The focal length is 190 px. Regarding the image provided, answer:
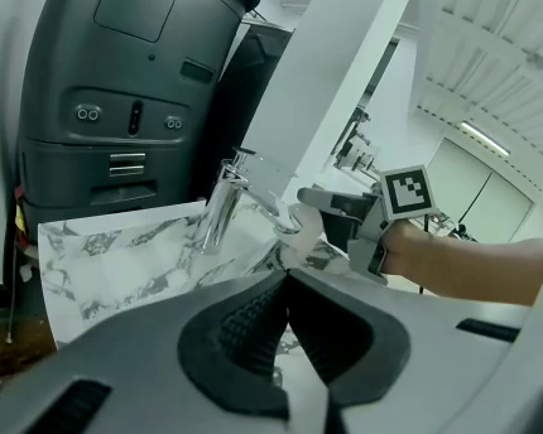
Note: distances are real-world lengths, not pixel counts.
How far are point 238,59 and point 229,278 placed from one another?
2.874ft

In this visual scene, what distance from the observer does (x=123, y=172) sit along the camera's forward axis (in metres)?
0.449

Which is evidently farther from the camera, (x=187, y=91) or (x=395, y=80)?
(x=395, y=80)

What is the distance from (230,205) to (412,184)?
242 millimetres

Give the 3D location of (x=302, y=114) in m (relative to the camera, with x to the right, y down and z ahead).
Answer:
(0.088, -0.293, 0.491)

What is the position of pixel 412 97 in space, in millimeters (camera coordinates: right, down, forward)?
(3181, -2569, 3120)

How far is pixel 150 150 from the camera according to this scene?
0.479 m

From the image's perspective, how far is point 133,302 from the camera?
0.634 feet

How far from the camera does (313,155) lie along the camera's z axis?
56.4 cm

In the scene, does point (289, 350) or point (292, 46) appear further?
point (292, 46)

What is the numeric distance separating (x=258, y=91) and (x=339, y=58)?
0.395 metres

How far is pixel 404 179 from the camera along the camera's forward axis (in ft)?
0.673

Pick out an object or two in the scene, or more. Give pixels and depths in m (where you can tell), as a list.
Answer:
- faucet [221,203]: 0.263 m
- bottle [304,232]
- tall black machine [134,73]: 0.308 m

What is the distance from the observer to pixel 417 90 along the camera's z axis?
2.672 meters

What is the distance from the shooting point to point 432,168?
402.6cm

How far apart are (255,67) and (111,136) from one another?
2.039 feet

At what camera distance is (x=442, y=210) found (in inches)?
162.10

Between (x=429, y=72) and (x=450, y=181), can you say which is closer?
(x=429, y=72)
